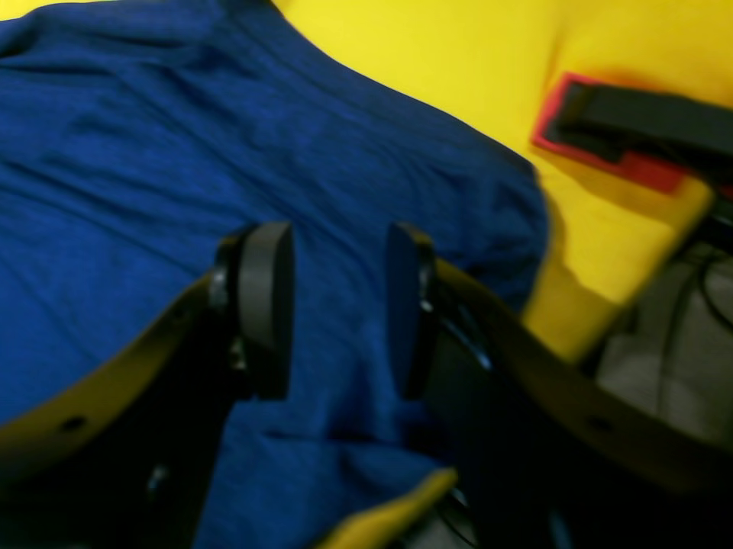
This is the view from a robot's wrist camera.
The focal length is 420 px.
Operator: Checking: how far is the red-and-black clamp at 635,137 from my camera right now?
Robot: 13.6 cm
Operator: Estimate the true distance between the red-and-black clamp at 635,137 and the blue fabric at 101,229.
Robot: 27.9 cm
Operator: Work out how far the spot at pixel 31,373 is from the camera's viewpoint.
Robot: 28.9 cm
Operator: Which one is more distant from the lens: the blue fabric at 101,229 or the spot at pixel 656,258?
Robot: The blue fabric at 101,229
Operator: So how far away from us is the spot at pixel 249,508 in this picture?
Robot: 21.4 cm
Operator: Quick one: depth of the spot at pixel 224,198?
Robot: 22.3 cm
